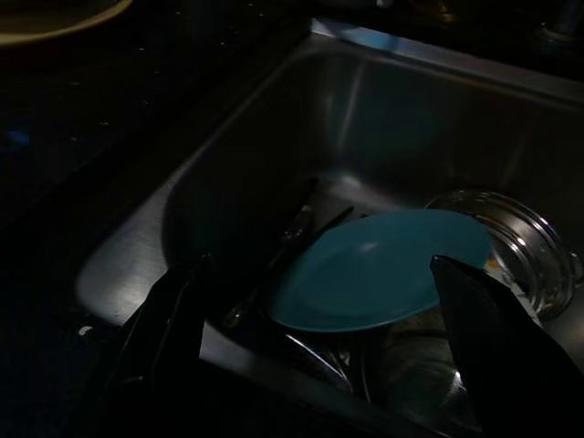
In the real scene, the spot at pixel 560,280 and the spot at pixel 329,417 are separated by 409mm, point to point.
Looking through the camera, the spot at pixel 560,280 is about 404mm away.
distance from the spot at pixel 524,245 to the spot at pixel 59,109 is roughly 475mm
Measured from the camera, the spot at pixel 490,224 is 446mm away.
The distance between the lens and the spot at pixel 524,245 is 432mm.
